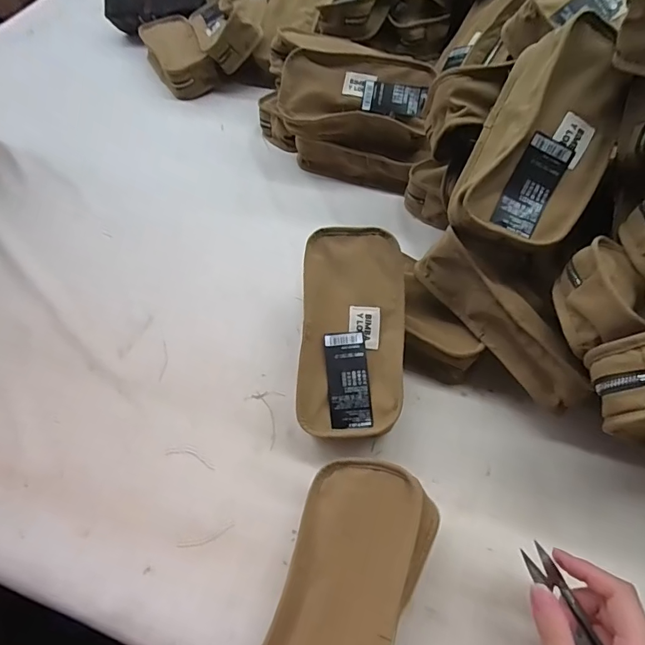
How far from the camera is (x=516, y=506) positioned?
0.37m

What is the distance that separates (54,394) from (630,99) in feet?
1.94

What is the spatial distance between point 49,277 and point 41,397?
15.2cm

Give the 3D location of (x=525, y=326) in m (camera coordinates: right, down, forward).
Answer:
(0.168, 0.004, 0.367)

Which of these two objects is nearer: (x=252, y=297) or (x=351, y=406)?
(x=351, y=406)

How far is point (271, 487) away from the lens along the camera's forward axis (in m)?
0.38

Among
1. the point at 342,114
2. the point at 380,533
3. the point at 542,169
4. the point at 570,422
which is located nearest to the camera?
the point at 380,533

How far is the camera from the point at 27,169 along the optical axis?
624 millimetres

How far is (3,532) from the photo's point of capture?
0.37 meters

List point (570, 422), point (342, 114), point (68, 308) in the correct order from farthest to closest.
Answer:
point (342, 114), point (68, 308), point (570, 422)

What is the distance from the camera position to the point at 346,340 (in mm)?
390

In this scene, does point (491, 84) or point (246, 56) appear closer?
point (491, 84)

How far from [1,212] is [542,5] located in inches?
26.75

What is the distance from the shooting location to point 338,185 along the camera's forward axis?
611 millimetres

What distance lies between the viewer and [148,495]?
38.5 cm

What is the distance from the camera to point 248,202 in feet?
1.98

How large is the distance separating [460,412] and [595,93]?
29.1 centimetres

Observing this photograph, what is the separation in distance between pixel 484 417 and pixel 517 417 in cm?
3.0

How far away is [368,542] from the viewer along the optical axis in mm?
292

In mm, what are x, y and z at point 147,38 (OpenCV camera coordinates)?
(-300, -488, 751)

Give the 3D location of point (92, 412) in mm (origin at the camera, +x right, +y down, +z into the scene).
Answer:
(-232, 91, 437)

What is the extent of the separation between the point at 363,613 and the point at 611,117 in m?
0.42

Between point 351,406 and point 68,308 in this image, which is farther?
point 68,308
